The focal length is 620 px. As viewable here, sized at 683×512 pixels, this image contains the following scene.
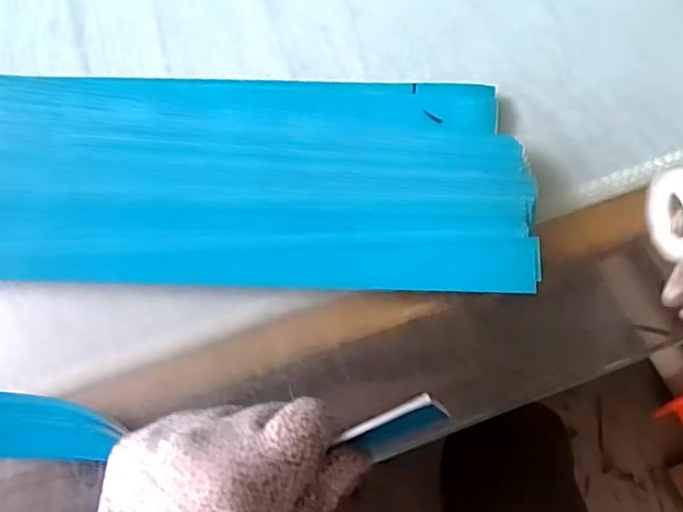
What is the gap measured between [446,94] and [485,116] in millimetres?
32

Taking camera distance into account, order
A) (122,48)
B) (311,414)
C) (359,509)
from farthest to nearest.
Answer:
1. (359,509)
2. (122,48)
3. (311,414)

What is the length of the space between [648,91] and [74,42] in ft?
1.325

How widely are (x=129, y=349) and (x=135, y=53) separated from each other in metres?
0.227

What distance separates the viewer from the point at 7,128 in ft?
1.355

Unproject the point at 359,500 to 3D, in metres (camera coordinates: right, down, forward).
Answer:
(0.032, 0.412, 1.026)

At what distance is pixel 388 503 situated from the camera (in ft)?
3.335

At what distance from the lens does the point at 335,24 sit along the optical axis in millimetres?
456

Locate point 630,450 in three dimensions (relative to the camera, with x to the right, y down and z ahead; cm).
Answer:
(49.3, 33.2, 100.6)

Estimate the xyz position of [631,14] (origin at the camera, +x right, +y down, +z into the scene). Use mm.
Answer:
(208, -173, 431)

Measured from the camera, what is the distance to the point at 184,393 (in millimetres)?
328

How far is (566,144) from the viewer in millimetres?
384

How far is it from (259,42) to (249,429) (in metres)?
0.312

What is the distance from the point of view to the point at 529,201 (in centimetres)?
34.9

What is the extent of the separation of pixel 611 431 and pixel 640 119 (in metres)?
0.795

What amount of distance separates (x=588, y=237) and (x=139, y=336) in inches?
10.23

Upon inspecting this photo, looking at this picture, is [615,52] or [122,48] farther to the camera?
[122,48]

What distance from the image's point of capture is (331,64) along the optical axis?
437 millimetres

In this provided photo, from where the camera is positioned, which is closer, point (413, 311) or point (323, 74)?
point (413, 311)

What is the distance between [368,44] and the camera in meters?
0.443

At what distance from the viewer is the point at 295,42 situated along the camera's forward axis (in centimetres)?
45.1

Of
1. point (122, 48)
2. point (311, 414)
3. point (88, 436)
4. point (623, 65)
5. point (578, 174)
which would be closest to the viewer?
point (311, 414)

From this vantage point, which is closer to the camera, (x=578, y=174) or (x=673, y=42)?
(x=578, y=174)
